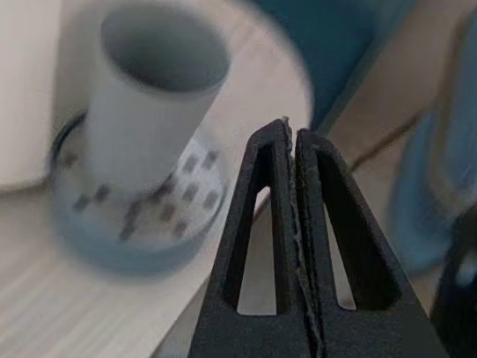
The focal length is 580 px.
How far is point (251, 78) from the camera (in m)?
0.571
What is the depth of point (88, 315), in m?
0.374
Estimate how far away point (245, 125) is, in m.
0.528
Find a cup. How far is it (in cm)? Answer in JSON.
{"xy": [160, 71], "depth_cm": 35.8}
